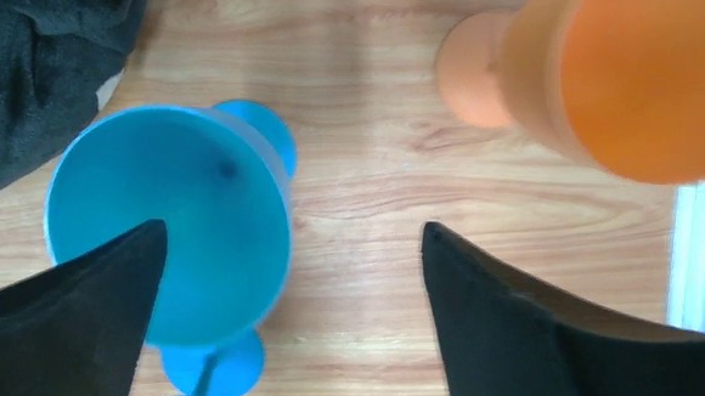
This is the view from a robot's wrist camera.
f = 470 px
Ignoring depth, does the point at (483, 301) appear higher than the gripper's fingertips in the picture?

No.

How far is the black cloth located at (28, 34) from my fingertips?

167 millimeters away.

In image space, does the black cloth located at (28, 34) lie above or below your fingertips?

The black cloth located at (28, 34) appears above the fingertips in the shot.

